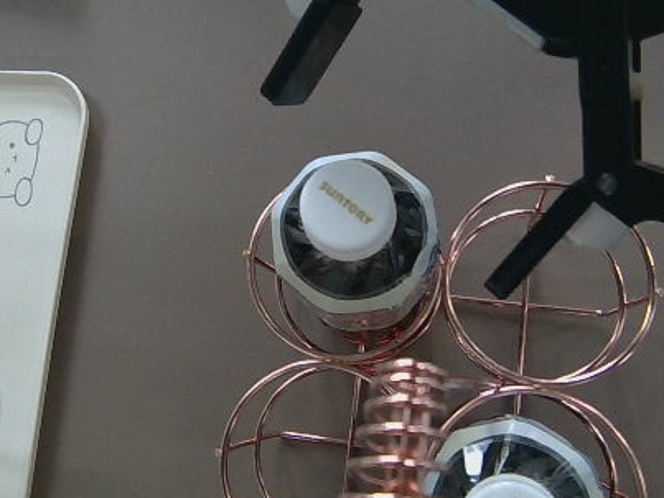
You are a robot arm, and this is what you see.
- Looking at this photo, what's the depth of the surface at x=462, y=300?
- 440 millimetres
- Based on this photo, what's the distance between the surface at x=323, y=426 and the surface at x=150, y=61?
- 257 millimetres
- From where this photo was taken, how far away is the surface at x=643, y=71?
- 450 millimetres
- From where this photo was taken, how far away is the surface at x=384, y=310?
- 290 millimetres
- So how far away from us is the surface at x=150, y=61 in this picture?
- 495 millimetres
